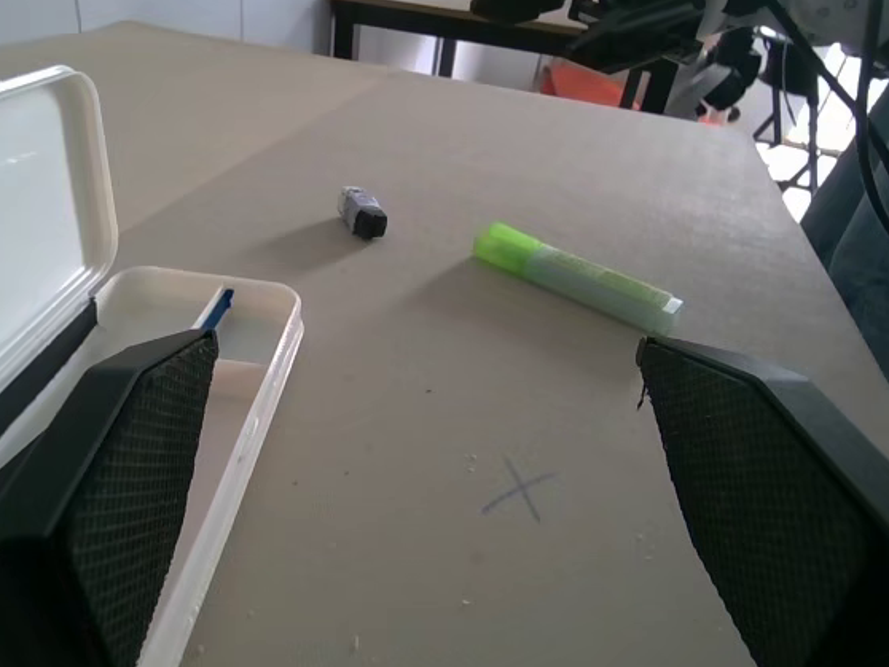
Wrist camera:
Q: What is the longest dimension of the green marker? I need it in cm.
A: 10.9 centimetres end to end.
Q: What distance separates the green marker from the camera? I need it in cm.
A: Roughly 30.2 centimetres from the viewpoint.
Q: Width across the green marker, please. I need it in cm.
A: Approximately 2.0 centimetres.
